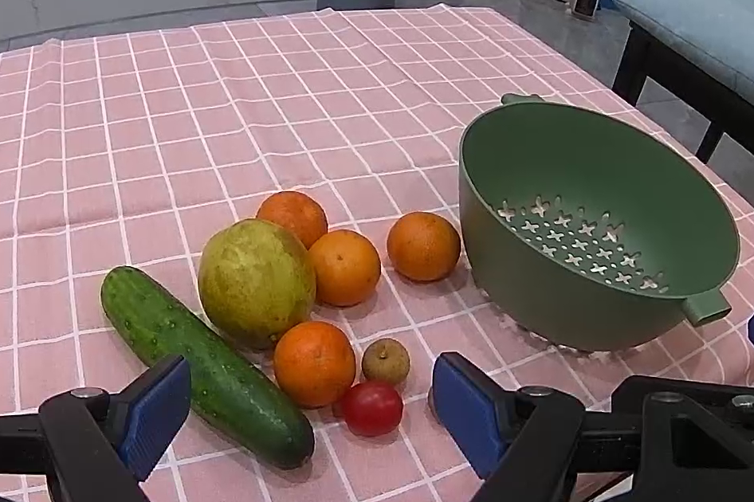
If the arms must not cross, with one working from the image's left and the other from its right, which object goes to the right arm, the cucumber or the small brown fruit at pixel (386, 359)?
the small brown fruit
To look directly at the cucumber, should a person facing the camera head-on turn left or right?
right
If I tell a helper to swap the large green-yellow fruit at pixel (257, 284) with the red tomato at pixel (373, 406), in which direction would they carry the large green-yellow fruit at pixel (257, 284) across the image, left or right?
right
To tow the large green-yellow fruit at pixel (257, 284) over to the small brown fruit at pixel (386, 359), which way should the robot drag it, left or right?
right
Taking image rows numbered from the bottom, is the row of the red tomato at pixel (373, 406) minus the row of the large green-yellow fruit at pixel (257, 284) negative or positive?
negative
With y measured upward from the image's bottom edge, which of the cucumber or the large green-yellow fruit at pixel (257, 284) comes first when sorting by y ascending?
the cucumber
